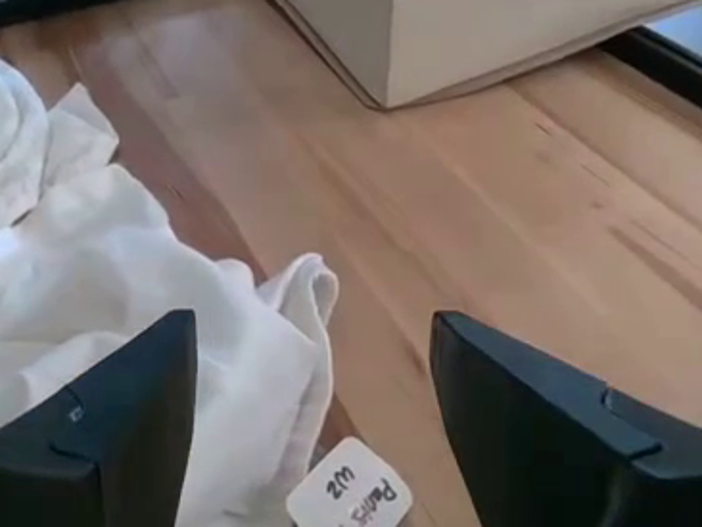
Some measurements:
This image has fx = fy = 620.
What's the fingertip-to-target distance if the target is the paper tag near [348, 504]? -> 145 mm
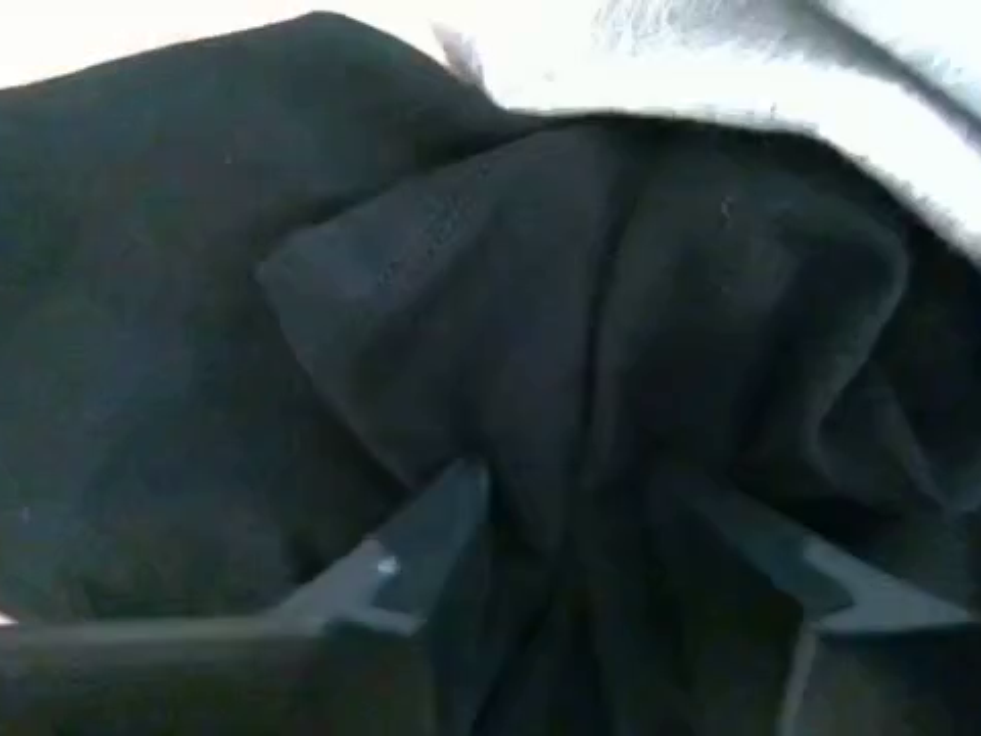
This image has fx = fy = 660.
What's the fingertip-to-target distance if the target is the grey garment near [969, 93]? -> 79 mm
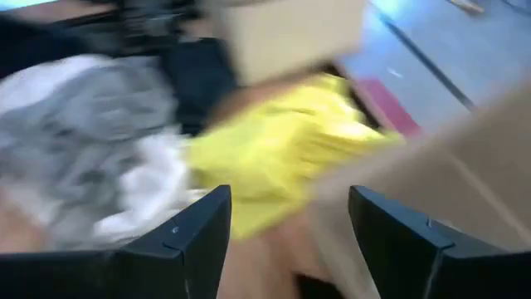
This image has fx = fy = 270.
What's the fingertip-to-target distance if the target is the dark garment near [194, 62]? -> 438 mm
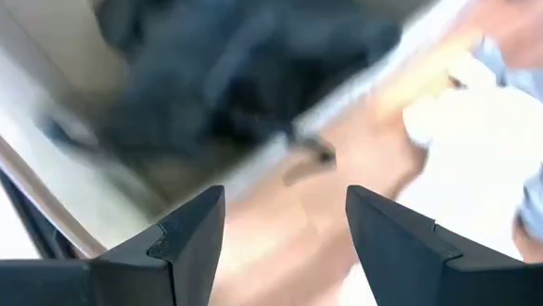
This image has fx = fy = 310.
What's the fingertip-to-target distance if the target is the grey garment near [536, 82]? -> 449 mm
